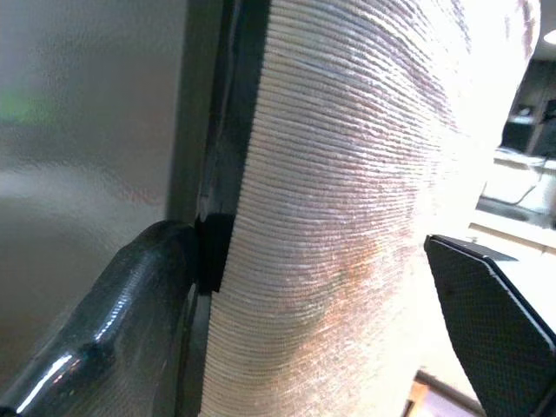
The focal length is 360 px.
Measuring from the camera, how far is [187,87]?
0.089 meters

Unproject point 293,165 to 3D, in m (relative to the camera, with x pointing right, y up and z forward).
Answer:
(0.003, 0.009, 0.078)

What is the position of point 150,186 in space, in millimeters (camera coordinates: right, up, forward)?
(-40, 6, 108)

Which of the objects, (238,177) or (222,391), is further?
(222,391)

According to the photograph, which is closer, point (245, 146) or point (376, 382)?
point (245, 146)

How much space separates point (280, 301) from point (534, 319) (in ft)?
0.178

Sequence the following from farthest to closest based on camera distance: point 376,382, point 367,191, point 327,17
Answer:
point 376,382
point 367,191
point 327,17

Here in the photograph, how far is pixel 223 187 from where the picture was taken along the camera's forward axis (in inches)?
3.38

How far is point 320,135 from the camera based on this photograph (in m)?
0.077

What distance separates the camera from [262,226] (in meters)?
0.084

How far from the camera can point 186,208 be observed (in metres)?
0.098

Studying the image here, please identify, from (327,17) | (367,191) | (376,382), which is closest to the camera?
(327,17)

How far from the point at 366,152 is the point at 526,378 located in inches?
2.13

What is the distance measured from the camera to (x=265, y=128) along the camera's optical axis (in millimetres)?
77

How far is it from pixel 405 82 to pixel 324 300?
0.062m

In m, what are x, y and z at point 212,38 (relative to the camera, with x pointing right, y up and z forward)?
(-0.015, 0.038, 0.079)

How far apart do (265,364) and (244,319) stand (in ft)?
0.058

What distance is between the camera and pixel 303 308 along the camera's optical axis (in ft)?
0.316

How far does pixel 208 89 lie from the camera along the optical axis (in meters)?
0.083

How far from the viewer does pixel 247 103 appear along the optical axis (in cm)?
7.7

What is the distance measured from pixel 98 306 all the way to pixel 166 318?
0.061 feet

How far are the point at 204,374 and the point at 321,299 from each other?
4.3 cm
